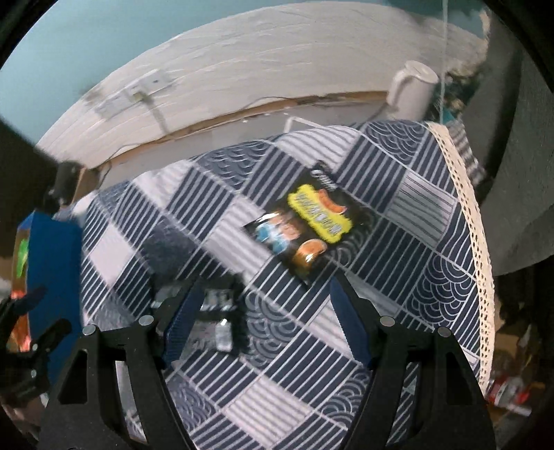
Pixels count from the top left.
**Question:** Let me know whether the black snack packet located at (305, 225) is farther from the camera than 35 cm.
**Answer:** no

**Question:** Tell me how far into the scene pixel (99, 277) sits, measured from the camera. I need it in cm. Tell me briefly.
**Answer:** Pixel (99, 277) sits 24.2 cm from the camera.

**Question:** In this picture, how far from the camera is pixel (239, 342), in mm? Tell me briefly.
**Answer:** The z-distance from the camera to pixel (239, 342) is 206 mm.

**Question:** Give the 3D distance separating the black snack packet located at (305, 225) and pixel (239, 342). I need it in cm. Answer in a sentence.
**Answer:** Pixel (239, 342) lies at a distance from the black snack packet located at (305, 225) of about 14.3 cm.

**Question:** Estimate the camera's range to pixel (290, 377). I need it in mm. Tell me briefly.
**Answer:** The distance from the camera to pixel (290, 377) is 183 mm.

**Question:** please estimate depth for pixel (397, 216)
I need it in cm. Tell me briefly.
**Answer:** Pixel (397, 216) lies at roughly 20.4 cm from the camera.

